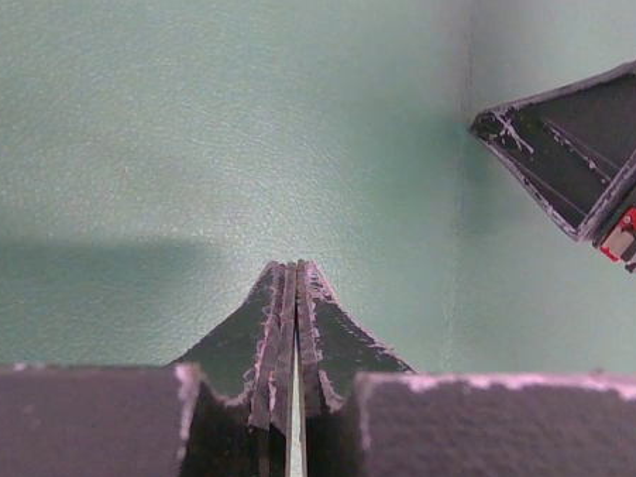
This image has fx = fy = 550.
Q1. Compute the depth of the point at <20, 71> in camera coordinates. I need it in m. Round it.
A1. The point at <20, 71> sits about 0.15 m away.

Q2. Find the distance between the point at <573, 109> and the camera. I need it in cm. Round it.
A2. About 22 cm.

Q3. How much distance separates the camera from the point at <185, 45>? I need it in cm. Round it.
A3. 18 cm from the camera.

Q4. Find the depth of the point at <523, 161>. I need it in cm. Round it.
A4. I'd say 24 cm.

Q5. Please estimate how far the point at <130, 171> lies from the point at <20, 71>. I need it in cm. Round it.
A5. 4 cm

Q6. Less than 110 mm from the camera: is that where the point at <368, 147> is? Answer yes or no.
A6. No

